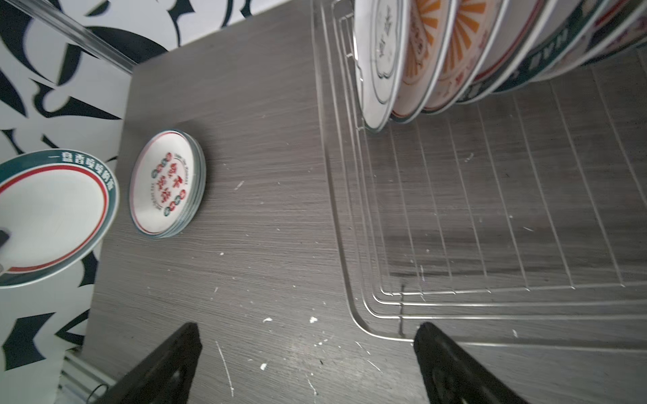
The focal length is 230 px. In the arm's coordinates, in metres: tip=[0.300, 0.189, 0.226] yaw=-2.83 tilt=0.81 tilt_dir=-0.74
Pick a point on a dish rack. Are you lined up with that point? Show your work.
Dish rack: pixel (488, 202)
Going straight down, the gripper lands at: (386, 282)
Offset right in the picture ≈ 0.113 m
Offset up in the picture ≈ 0.083 m
Picture right, in the arm's axes = (cos(yaw), sin(yaw)) = (cos(-2.83), sin(-2.83)) = (-0.952, -0.307)
Picture up, in the arm's axes = (-sin(yaw), cos(yaw)) = (0.307, -0.952)
Move = offset right × picture right + offset up × picture up = 0.113 × (-0.952, -0.307) + 0.083 × (0.307, -0.952) = (-0.082, -0.114) m
Goal = tip + move = (0.300, 0.189) + (-0.082, -0.114) = (0.218, 0.075) m
Length of the move = √((-0.082)² + (-0.114)²) = 0.140 m
Lined up (within 0.02 m)? 0.140 ≥ 0.02, so no
